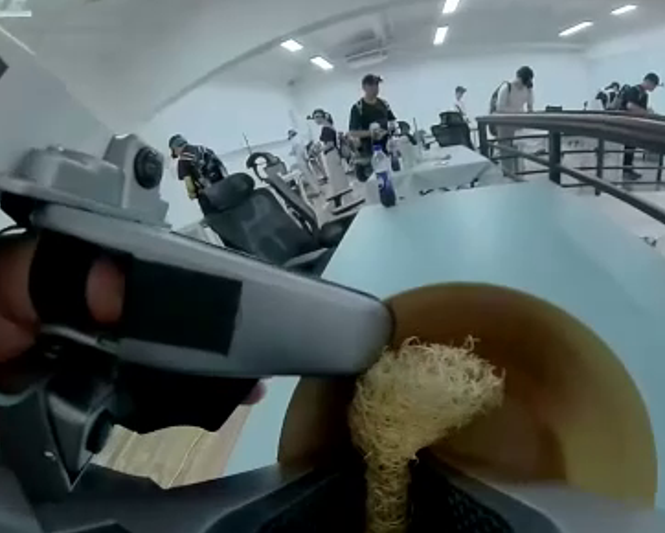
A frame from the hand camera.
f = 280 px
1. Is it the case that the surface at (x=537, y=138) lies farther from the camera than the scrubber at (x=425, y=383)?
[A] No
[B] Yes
[B] Yes
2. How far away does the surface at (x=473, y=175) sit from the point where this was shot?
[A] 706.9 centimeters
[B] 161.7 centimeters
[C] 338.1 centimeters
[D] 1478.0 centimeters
[B] 161.7 centimeters
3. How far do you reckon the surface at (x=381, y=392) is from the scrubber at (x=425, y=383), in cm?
1.6 centimeters
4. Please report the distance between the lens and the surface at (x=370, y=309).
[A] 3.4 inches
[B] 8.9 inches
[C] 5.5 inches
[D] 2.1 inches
[A] 3.4 inches
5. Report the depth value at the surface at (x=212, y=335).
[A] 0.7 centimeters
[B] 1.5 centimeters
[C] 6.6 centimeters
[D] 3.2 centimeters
[C] 6.6 centimeters
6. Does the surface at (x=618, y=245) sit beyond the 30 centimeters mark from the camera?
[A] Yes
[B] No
[A] Yes
